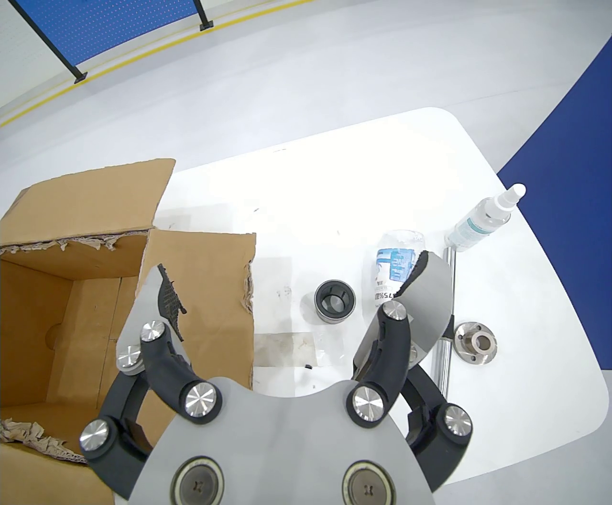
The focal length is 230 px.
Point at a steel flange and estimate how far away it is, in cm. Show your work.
Location: (474, 344)
Edge pixels: (453, 343), (496, 343)
Size in pixels = 496 - 453 = 43 px
Actual size ≈ 5.3 cm
Distance = focal length * actual size / size in pixels = 230 * 5.3 / 43 = 28.3 cm
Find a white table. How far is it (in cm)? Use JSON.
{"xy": [527, 312], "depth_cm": 31.3}
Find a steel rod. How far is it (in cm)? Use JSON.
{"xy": [441, 364], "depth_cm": 30.0}
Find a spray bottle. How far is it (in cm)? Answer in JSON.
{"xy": [481, 223], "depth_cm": 28.6}
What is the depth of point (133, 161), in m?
1.51
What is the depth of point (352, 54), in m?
1.60
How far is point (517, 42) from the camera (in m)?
1.46
